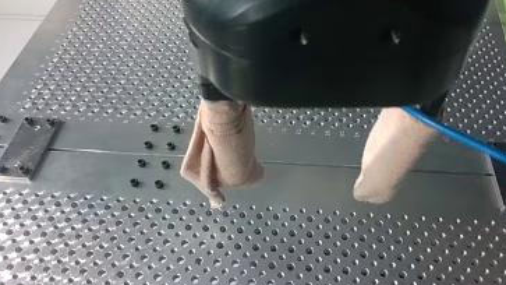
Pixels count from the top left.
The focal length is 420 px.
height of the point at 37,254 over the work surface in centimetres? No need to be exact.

0 centimeters.

